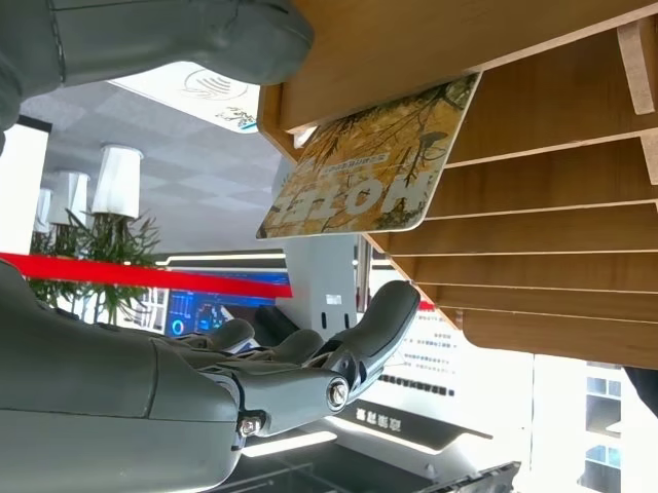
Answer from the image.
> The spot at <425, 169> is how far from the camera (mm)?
98 mm
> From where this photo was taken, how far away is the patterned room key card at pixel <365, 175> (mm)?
111 mm
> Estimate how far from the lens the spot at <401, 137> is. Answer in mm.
112 mm
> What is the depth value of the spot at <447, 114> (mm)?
106 mm
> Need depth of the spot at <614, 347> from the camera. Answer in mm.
209 mm
